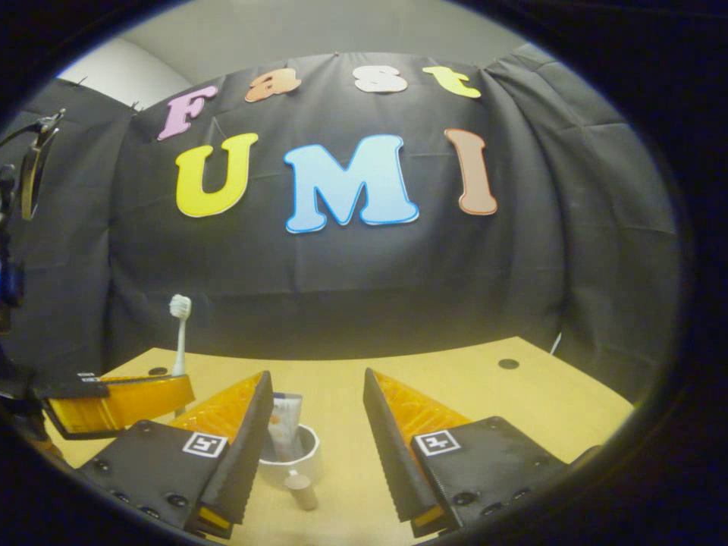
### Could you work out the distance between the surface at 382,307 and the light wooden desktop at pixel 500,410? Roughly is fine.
15in

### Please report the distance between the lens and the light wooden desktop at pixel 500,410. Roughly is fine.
11in

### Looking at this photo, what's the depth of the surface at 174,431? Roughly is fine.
2in

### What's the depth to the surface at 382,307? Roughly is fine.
23in

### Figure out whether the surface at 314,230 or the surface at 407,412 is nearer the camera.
the surface at 407,412

